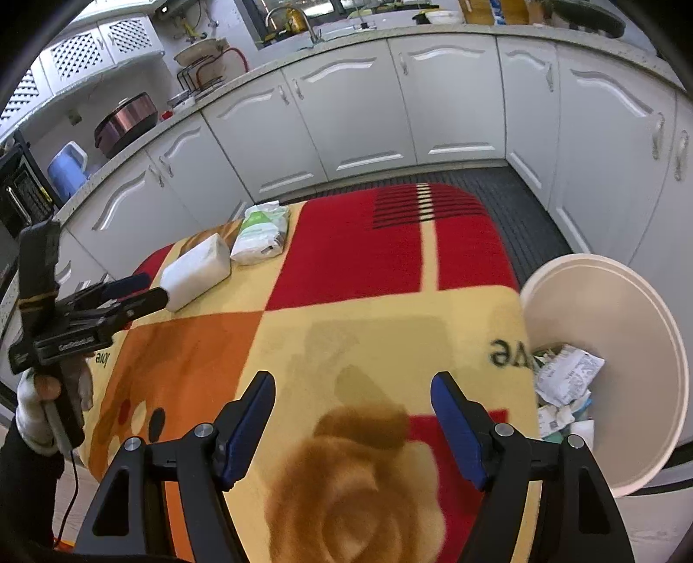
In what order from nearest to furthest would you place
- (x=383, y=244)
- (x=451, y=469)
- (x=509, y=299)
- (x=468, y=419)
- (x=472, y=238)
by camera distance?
1. (x=468, y=419)
2. (x=451, y=469)
3. (x=509, y=299)
4. (x=472, y=238)
5. (x=383, y=244)

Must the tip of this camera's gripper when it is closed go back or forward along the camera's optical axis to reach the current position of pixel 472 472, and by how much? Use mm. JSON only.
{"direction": "back", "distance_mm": 65}

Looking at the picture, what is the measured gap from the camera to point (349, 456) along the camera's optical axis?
0.434 ft

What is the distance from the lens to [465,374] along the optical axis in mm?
138

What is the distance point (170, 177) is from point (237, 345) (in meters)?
0.993

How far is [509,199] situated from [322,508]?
3.903 ft

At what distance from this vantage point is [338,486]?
0.406 feet

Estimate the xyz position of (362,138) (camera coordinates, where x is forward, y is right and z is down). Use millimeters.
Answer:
(1049, 63, -779)

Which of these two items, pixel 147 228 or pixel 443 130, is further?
pixel 443 130

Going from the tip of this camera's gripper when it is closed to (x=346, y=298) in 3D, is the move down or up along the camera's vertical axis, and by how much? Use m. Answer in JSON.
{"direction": "up", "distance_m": 0.043}

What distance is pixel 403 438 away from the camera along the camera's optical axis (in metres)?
0.129

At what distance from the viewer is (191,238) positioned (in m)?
0.361

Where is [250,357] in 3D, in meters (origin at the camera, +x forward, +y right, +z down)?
(0.190, -0.074, 0.038)

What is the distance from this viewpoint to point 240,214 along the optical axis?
4.116 ft

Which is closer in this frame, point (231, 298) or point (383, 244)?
point (383, 244)

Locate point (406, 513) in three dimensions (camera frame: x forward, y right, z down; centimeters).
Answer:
(10.5, 3.0, 10.5)

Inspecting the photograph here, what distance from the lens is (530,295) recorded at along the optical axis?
22.0 centimetres

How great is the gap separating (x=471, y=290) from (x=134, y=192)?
3.291ft

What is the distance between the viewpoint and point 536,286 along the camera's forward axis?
22.5cm

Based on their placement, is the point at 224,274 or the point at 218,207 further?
the point at 218,207

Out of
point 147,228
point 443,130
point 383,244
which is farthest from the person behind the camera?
point 443,130

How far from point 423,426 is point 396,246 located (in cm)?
13.9

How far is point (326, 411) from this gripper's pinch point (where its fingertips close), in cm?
3.6

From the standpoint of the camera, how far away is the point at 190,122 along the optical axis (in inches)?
32.91

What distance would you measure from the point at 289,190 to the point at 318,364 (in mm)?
1349

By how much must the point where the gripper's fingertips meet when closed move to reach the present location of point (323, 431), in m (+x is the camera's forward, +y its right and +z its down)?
(0.016, -0.016, 0.035)

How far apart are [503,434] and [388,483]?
0.254ft
